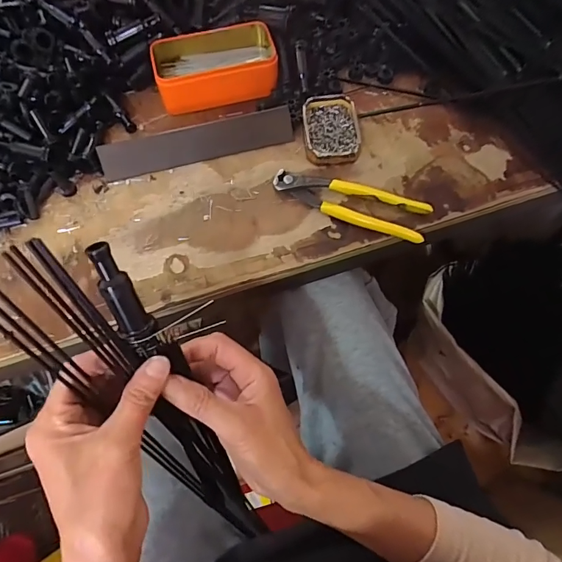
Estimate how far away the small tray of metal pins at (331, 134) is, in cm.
47.2
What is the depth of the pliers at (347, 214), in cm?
43.6
